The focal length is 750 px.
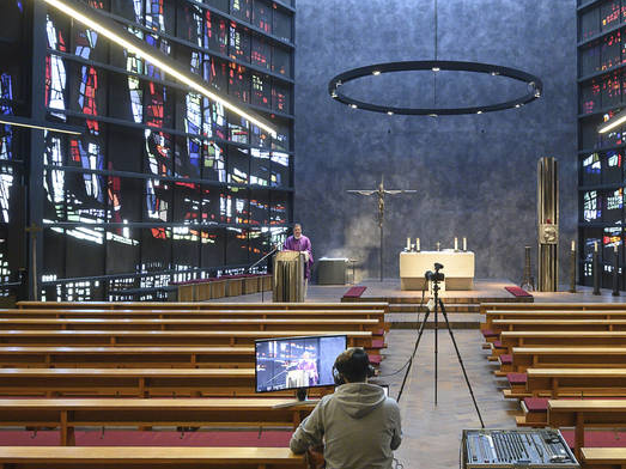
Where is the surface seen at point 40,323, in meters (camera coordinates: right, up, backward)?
(-2.36, -0.77, -7.17)

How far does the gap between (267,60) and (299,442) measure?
46.8ft

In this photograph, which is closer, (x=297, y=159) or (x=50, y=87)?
(x=50, y=87)

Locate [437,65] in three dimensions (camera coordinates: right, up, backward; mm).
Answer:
(1650, 2242, -9683)

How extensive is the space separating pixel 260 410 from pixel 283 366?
219mm

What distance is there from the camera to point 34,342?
21.0 feet

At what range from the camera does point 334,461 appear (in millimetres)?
2893

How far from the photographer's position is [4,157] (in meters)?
10.5

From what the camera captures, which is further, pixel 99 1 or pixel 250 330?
pixel 99 1

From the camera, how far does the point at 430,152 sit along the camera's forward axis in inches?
670

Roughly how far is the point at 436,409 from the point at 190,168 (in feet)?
29.7

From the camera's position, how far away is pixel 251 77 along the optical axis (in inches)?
627

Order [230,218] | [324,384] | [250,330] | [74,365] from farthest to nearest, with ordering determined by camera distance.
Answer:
1. [230,218]
2. [250,330]
3. [74,365]
4. [324,384]

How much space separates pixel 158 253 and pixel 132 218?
89 cm

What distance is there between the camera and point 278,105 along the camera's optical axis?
16.8 m

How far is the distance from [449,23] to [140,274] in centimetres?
900

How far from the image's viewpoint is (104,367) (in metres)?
5.18

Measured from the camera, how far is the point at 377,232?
56.0ft

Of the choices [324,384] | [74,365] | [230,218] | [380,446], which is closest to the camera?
[380,446]

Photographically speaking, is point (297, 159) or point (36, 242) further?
point (297, 159)

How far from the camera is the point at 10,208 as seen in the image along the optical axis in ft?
35.0

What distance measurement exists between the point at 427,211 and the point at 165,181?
20.7 feet

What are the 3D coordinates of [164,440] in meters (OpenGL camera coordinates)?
(-0.77, -1.09, -4.26)
